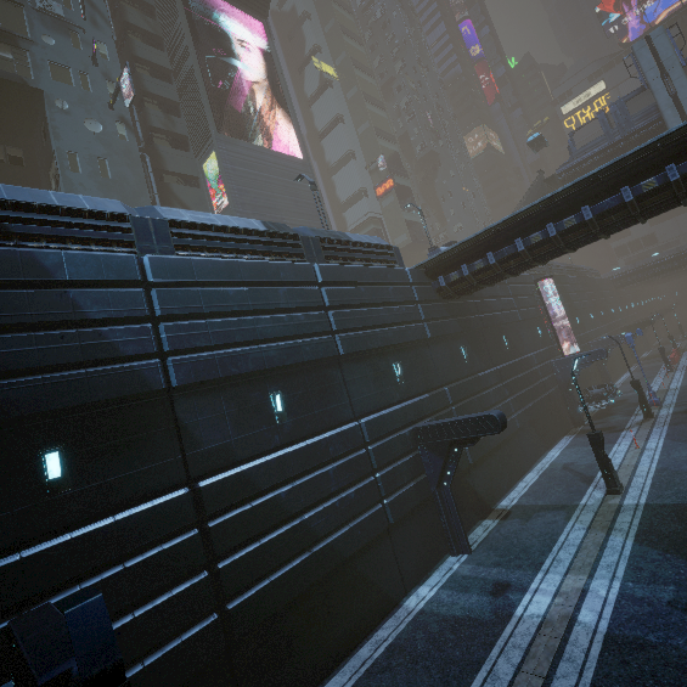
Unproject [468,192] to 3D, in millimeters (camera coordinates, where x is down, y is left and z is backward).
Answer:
(-26424, -21957, -66911)

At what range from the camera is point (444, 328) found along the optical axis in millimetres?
19429

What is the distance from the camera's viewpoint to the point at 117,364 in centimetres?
911

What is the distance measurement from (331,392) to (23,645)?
30.1 ft

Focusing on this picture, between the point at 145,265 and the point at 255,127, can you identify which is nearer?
the point at 145,265

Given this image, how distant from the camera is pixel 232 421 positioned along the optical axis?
1075 cm

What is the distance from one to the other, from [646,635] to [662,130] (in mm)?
38542

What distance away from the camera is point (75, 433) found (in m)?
8.34

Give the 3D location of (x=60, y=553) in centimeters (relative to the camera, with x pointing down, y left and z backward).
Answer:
(392, 529, -749)

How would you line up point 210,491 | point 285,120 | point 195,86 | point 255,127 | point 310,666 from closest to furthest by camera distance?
point 210,491 → point 310,666 → point 195,86 → point 285,120 → point 255,127

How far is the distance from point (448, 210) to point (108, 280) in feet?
218

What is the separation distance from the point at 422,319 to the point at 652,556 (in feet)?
37.8

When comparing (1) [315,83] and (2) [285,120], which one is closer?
(2) [285,120]

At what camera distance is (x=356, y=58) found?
2330 inches

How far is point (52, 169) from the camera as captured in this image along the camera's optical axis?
2291 cm

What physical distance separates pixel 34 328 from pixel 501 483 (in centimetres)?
1937

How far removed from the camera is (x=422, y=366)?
1757cm

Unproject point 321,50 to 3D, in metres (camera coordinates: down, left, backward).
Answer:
(-44.78, 3.28, -58.37)

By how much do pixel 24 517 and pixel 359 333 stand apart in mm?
10608

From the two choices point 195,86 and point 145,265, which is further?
point 195,86

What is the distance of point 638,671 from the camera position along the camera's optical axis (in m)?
7.86

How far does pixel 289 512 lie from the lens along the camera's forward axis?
10.9 m

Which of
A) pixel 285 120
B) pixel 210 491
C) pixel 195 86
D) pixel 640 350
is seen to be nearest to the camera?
pixel 210 491
